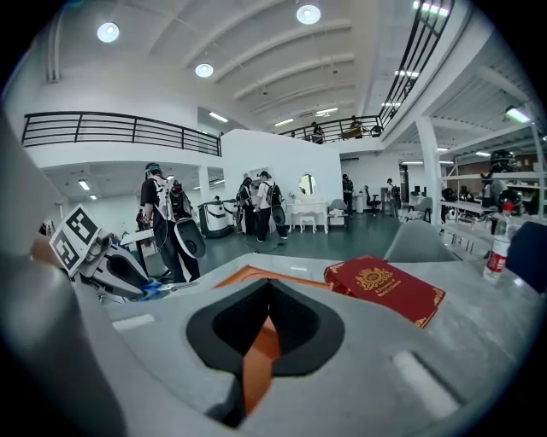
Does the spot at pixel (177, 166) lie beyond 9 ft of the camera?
Yep.

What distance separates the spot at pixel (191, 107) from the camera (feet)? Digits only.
11.5

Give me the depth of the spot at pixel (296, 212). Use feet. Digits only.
10.8

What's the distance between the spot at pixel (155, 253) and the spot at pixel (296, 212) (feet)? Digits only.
12.9

